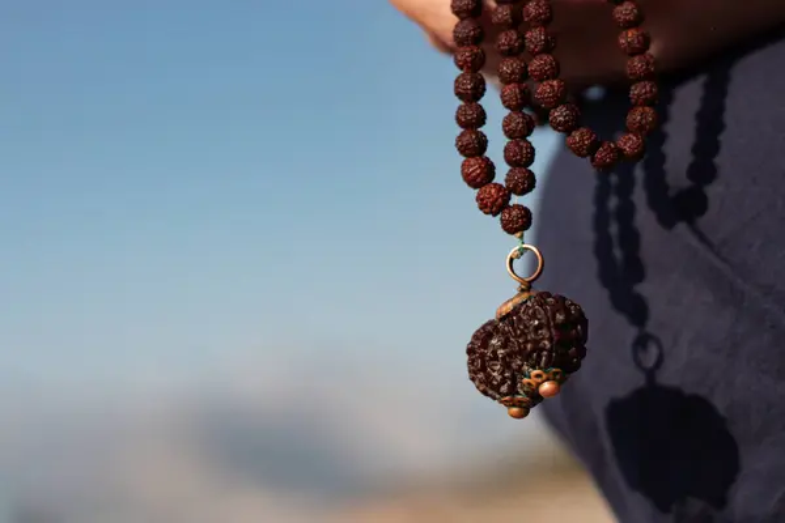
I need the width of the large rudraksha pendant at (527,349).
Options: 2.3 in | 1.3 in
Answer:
1.3 in
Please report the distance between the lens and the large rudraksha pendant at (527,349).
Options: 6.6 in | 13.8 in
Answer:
13.8 in
